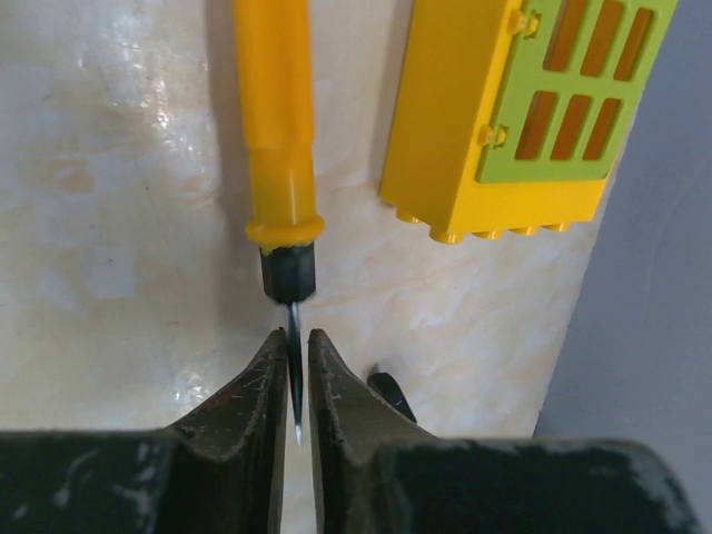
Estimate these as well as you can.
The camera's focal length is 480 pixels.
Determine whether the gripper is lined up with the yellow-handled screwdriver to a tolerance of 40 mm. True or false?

false

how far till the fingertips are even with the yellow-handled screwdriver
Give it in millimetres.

about 20 mm

